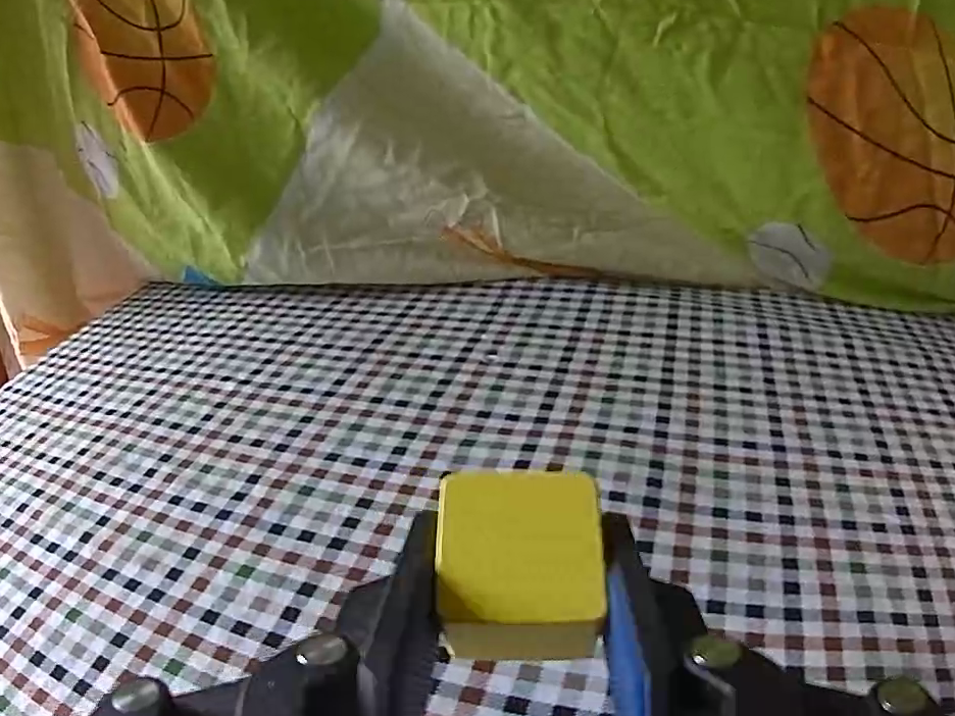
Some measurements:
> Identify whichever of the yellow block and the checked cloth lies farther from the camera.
the checked cloth
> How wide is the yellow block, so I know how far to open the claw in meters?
roughly 0.028 metres
